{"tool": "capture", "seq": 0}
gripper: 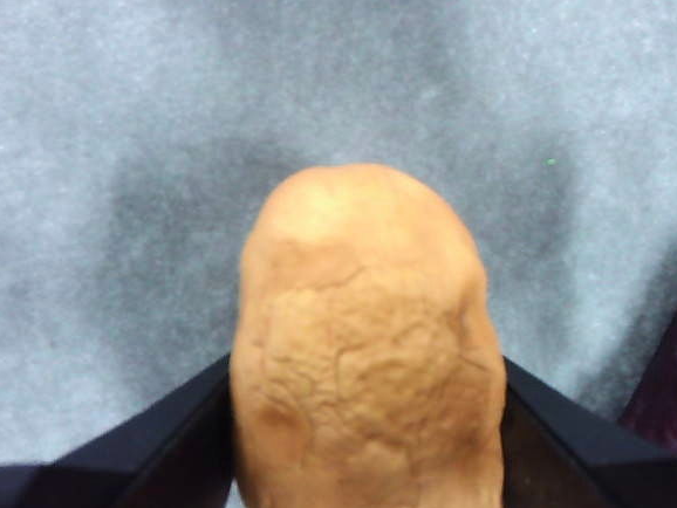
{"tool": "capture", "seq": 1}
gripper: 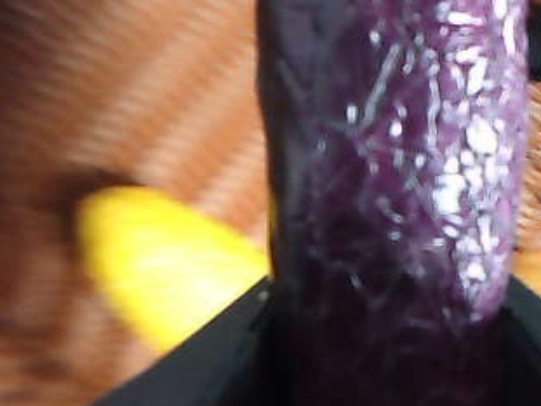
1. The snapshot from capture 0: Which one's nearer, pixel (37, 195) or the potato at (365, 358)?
the potato at (365, 358)
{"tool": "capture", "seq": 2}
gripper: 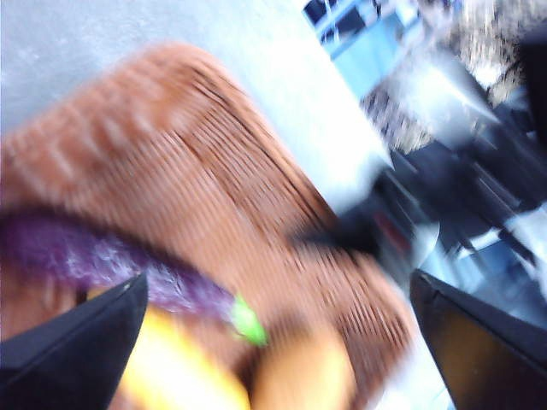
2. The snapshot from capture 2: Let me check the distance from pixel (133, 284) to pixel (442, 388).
about 0.091 m
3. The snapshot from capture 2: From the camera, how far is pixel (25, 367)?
about 0.071 m
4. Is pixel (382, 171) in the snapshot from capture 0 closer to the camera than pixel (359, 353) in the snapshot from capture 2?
no
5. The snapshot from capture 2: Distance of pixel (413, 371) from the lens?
about 0.055 m
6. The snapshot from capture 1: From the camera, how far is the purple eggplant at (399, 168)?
about 0.095 m
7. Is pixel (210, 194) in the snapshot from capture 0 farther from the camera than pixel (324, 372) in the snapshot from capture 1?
yes
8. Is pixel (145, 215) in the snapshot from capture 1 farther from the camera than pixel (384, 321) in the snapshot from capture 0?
yes
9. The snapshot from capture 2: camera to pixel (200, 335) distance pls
about 0.088 m
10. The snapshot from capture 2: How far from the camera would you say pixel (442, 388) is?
about 0.052 m
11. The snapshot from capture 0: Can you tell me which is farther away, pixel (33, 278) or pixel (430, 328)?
pixel (33, 278)
